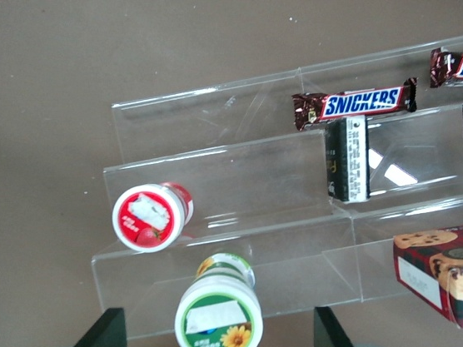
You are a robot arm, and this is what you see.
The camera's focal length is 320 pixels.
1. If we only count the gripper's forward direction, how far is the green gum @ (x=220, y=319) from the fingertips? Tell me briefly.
Approximately 3.8 centimeters.
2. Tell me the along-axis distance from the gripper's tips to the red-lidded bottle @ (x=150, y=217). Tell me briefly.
Still 10.2 centimeters.
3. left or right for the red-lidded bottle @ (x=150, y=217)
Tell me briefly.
Pretty sure it's left.
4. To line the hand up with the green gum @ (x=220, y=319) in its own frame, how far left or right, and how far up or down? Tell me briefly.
Go 0.3 centimeters left and 2.5 centimeters down.
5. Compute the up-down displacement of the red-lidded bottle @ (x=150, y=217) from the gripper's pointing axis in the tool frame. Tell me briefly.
Moving 2.7 centimeters up aligns it.
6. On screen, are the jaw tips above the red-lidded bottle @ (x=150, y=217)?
No.
